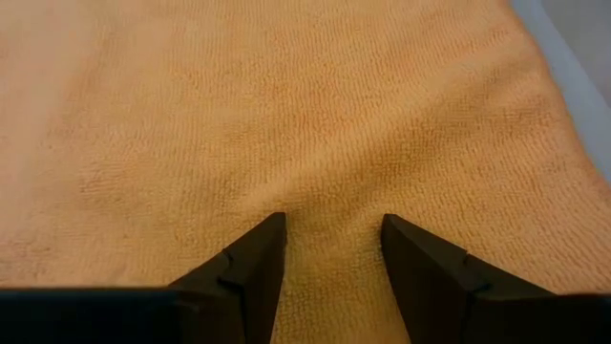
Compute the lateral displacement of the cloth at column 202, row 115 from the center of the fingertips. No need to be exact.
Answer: left 5 cm
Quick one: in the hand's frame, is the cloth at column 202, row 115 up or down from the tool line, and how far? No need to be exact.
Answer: up 3 cm
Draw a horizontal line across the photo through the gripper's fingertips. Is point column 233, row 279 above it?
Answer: no
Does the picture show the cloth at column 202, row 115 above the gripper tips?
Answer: yes
